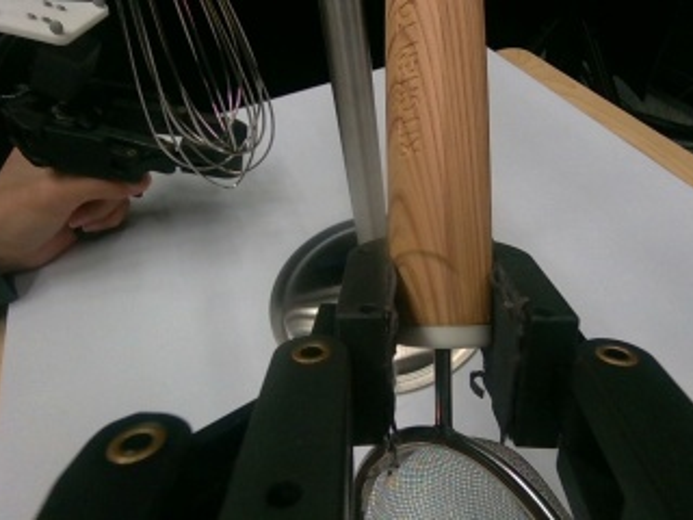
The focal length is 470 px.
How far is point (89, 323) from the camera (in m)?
0.316
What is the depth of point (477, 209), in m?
0.096
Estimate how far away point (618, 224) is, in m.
0.343
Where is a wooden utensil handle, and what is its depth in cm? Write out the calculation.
Location: (438, 211)
Endpoints: (389, 164), (489, 162)
Size in pixels = sqrt((489 - 389)**2 + (164 - 162)**2) = 100 px
Real size ~ 2.1 cm
Distance = focal length * real size / size in pixels = 470 * 2.1 / 100 = 9.9 cm
